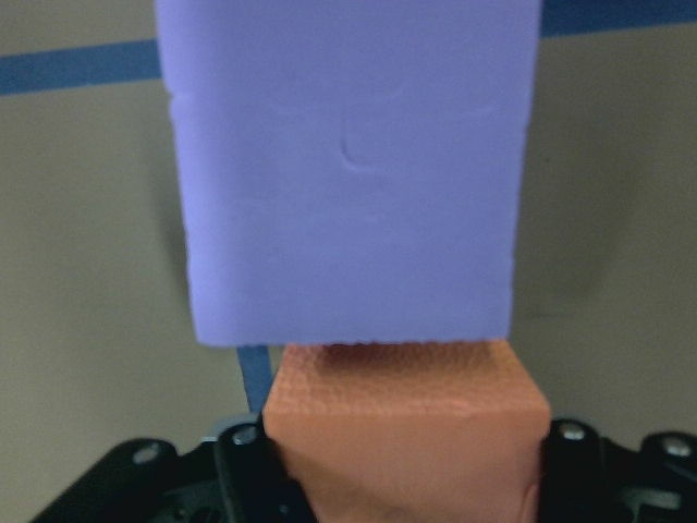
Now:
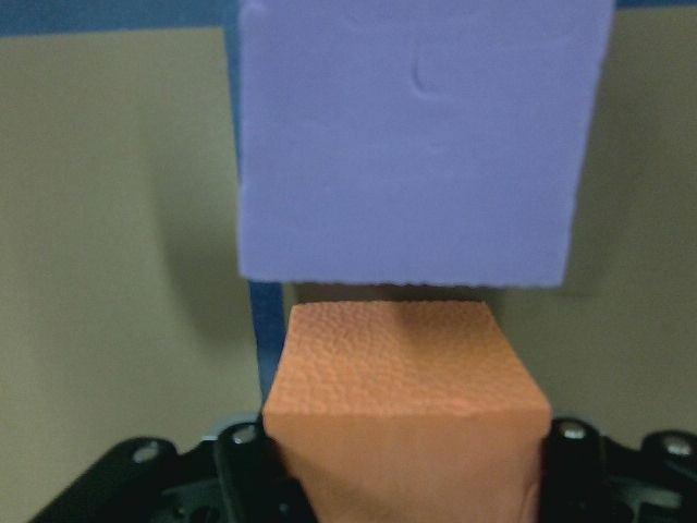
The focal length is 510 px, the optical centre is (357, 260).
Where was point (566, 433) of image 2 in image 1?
on the gripper
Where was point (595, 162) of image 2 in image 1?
[563, 183]
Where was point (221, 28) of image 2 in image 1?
hidden
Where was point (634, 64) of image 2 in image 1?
[596, 85]
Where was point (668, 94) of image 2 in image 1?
[632, 111]
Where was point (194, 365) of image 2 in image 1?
[185, 397]
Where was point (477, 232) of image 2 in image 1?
[420, 292]
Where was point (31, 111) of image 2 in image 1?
[8, 168]
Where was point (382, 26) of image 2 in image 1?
[308, 107]
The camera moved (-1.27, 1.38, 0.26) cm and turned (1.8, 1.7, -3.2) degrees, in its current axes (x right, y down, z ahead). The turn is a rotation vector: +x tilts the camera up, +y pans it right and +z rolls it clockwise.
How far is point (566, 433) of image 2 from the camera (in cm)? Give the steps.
Match in image 1: it moves with the camera, so can't triangulate
Depth by eye: about 10.5 cm
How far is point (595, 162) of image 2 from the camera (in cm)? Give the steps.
Match in image 1: (563, 183)
Lens distortion: small
Without the rotation = (563, 183) rotated by (-1.8, -1.7, 3.2) degrees = (548, 211)
Parallax in y = 211 - 162 = 49 px
Pixels from centre = 211 - 260 = -49 px
Depth = (focal length * move down - pixels from centre * move ahead) / parallax = (510 * 1.38 - (-49) * 0.26) / 49 = (703.8 - (-12.74)) / 49 = 716.54 / 49 = 14.6 cm
